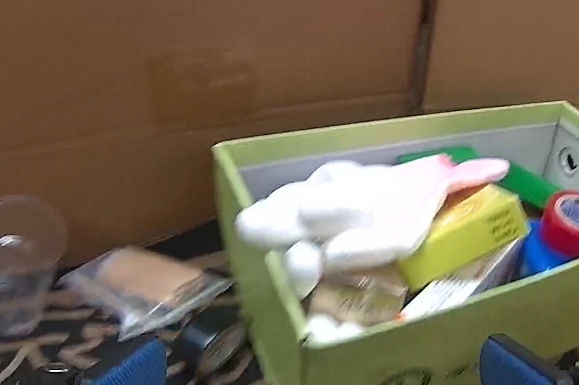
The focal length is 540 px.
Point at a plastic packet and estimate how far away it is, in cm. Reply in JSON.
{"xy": [151, 292], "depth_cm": 31.3}
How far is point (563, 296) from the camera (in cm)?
24.5
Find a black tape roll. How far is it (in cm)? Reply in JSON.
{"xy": [211, 337], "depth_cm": 26.7}
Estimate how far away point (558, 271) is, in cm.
22.8
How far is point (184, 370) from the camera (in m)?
0.28
